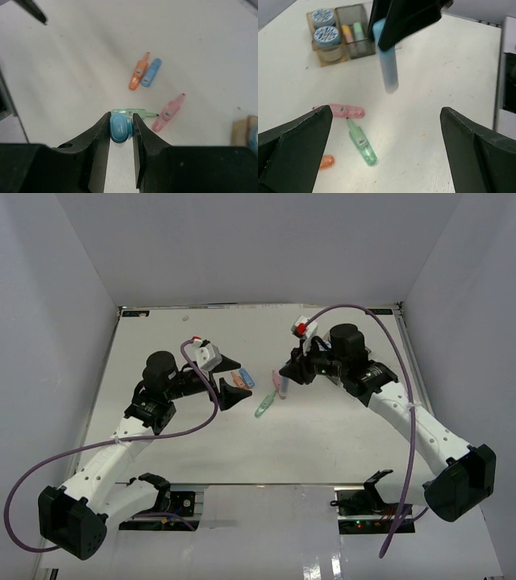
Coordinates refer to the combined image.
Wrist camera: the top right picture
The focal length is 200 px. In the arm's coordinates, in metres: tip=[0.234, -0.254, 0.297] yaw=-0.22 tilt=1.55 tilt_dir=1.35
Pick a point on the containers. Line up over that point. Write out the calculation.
Containers: pixel (341, 46)
Going straight down, the gripper lands at: (385, 189)
Offset right in the image ~ -0.122 m
Offset up in the image ~ 0.310 m
Image right, in the arm's axes = (cos(yaw), sin(yaw)) = (cos(-0.22), sin(-0.22)) = (0.976, -0.218)
Image up, in the arm's axes = (-sin(yaw), cos(yaw)) = (0.218, 0.976)
Move = offset right * image right + offset up * image up = -0.122 * (0.976, -0.218) + 0.310 * (0.218, 0.976) = (-0.051, 0.329) m
Goal = tip + move = (0.234, -0.254) + (-0.051, 0.329) = (0.183, 0.075) m
Distance to move = sqrt((-0.051)**2 + 0.329**2) = 0.333 m
Already lined up (within 0.02 m)? 0.333 >= 0.02, so no
